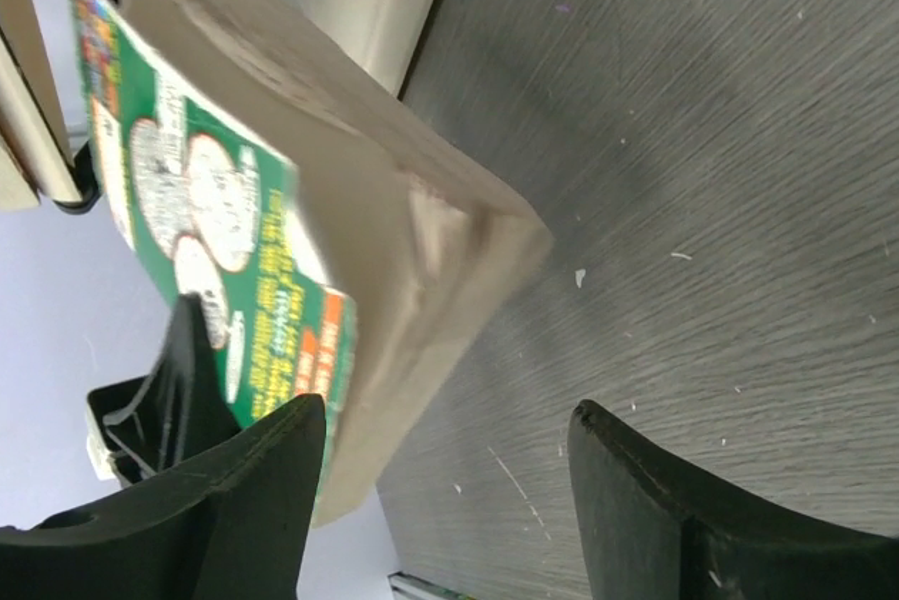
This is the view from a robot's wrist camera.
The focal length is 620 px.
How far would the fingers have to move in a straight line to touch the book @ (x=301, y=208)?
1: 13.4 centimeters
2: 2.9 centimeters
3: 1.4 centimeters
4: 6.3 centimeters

4

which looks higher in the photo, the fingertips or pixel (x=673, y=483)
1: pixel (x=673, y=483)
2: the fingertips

2

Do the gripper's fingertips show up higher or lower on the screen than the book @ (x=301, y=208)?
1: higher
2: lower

2

